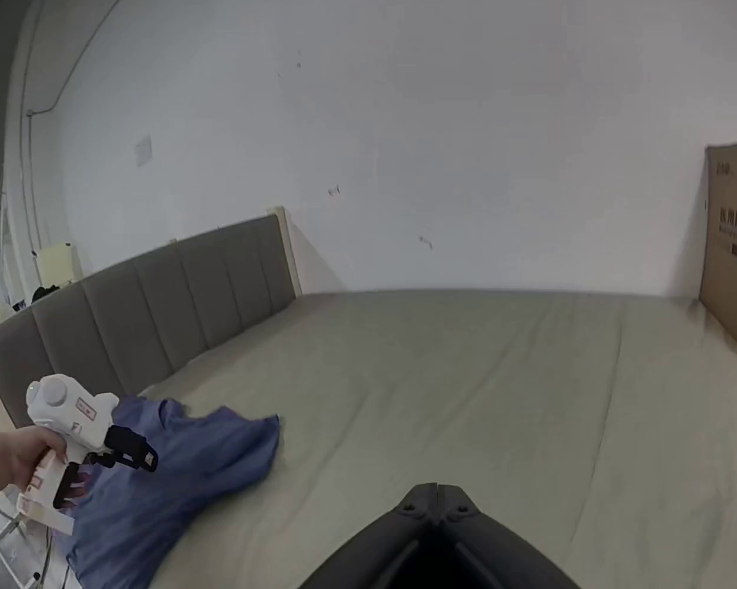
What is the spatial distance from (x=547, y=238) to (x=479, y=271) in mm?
248

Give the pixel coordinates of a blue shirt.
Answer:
[160,482]

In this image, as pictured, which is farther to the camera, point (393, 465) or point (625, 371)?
point (625, 371)

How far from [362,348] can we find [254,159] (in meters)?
1.032

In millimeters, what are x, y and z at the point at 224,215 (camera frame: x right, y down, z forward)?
(-697, -391, 1538)

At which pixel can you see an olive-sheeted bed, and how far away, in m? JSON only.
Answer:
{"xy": [479, 384], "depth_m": 0.541}

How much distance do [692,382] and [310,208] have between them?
1304 mm

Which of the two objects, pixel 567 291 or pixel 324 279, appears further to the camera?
pixel 324 279

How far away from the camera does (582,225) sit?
2.821ft

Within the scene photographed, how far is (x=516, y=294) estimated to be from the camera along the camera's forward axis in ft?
3.127

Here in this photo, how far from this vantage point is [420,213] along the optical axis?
1.105 meters

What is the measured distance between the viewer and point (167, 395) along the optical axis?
2.467 feet

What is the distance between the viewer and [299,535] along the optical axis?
320 mm

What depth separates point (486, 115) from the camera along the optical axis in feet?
2.962

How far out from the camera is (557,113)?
799 mm

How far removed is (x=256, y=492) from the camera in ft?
1.310

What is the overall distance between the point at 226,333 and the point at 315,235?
1.662 feet

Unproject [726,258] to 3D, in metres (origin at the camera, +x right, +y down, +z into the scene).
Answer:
(0.908, -0.148, 0.531)

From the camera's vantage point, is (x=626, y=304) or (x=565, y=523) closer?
(x=565, y=523)
